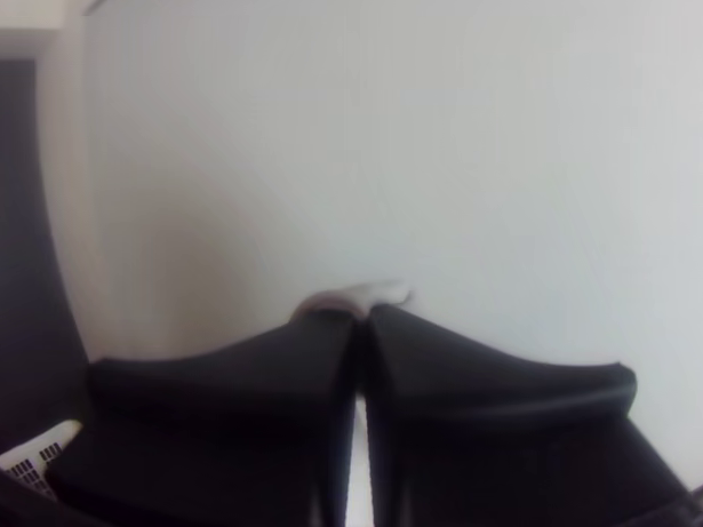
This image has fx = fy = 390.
Which of the spot at (x=217, y=239) and the spot at (x=421, y=178) is the camera farther from? Answer in a sentence. -> Of the pair the spot at (x=217, y=239) and the spot at (x=421, y=178), the one farther out is the spot at (x=217, y=239).
Give the depth of the spot at (x=598, y=287) relative to the camera. Answer in a sentence. -> The distance between the lens and the spot at (x=598, y=287) is 464 millimeters.
What's the depth to the spot at (x=286, y=113)? Answer in a sentence. -> The spot at (x=286, y=113) appears at a camera distance of 611 millimeters.
Which of the spot at (x=317, y=116) and the spot at (x=616, y=193) is at the greater distance from the camera? Answer in a sentence. -> When the spot at (x=317, y=116) and the spot at (x=616, y=193) are compared by camera distance, the farther is the spot at (x=317, y=116).
